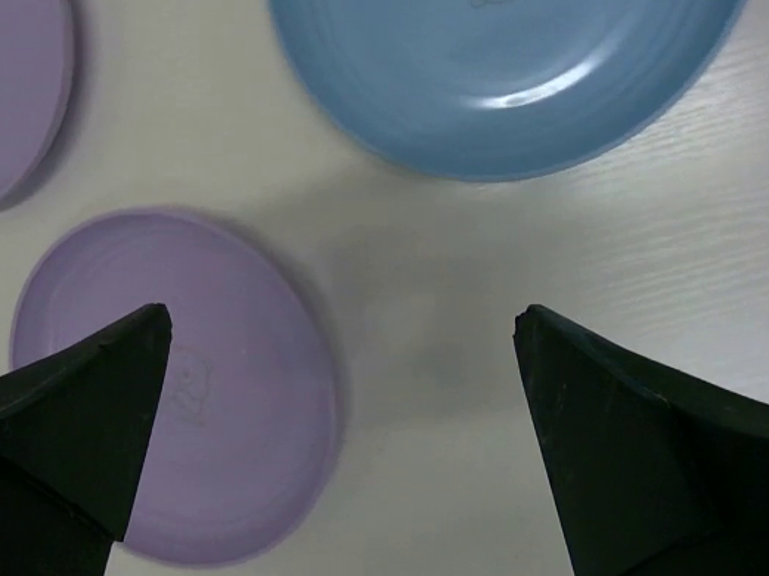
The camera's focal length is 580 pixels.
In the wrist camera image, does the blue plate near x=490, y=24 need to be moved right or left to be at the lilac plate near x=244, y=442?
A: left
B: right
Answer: A: left
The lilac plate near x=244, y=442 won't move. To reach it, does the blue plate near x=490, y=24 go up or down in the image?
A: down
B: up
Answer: A: down
